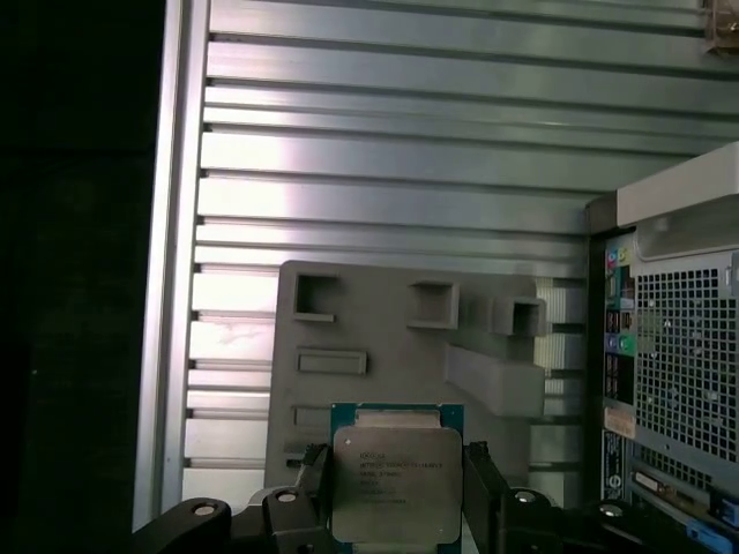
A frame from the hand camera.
**Question:** Next, the distance between the surface at (133, 444) and the surface at (65, 501).
**Answer:** 0.220 metres.

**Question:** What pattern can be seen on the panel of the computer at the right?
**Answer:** It has a mesh-like grid of many small holes.

**Question:** how far is it the surface at (737, 233) to the cpu near (395, 479)
**Answer:** 0.242 metres.

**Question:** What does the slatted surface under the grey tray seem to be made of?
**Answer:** Metal, possibly aluminium.

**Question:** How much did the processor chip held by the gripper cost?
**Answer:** Can't tell from the photo.

**Question:** Do you think the surface at (669, 434) or the cpu near (395, 479) is closer to the camera?
**Answer:** The cpu near (395, 479).

**Question:** How far from the surface at (348, 242) is the surface at (29, 533)?
**Answer:** 1.304 metres.

